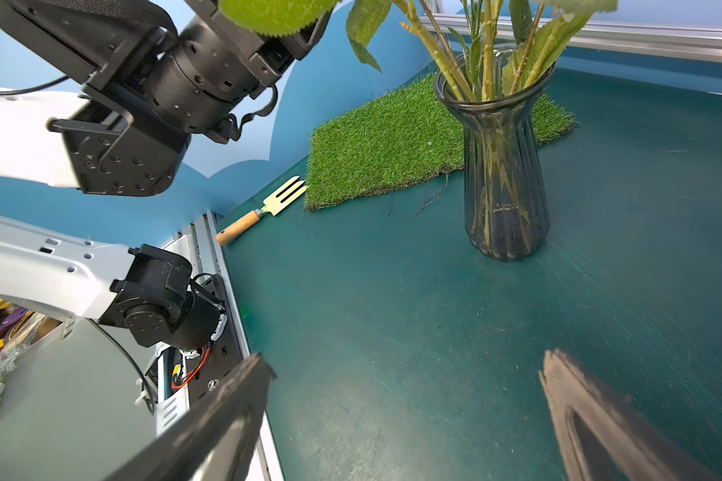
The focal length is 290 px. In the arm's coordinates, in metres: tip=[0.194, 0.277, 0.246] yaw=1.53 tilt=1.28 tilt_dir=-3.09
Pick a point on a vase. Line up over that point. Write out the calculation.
Vase: pixel (505, 199)
Spot straight below the gripper: (480, 475)
Gap right in the image ≈ 0.076 m
Gap up in the image ≈ 0.201 m
Image right, in the arm's axes = (cos(yaw), sin(yaw)) = (cos(1.53), sin(1.53)) = (0.041, 0.999)
Image up, in the arm's axes = (-sin(yaw), cos(yaw)) = (-0.999, 0.041)
Move = gap right × image right + gap up × image up = 0.076 × (0.041, 0.999) + 0.201 × (-0.999, 0.041) = (-0.198, 0.084) m
New position = tip + move = (0.194, 0.277) + (-0.198, 0.084) = (-0.004, 0.361) m
Length of the move = √((-0.198)² + 0.084²) = 0.215 m
Lined up before moving (within 0.02 m)? 0.215 ≥ 0.02, so no
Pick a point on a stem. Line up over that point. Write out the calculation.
Stem: pixel (528, 44)
Spot straight below the gripper: (480, 475)
Gap right in the image ≈ 0.110 m
Gap up in the image ≈ 0.239 m
Image right, in the arm's axes = (cos(yaw), sin(yaw)) = (cos(1.53), sin(1.53)) = (0.041, 0.999)
Image up, in the arm's axes = (-sin(yaw), cos(yaw)) = (-0.999, 0.041)
Move = gap right × image right + gap up × image up = 0.110 × (0.041, 0.999) + 0.239 × (-0.999, 0.041) = (-0.234, 0.120) m
New position = tip + move = (0.194, 0.277) + (-0.234, 0.120) = (-0.040, 0.397) m
Length of the move = √((-0.234)² + 0.120²) = 0.263 m
Lined up before moving (within 0.02 m)? 0.263 ≥ 0.02, so no
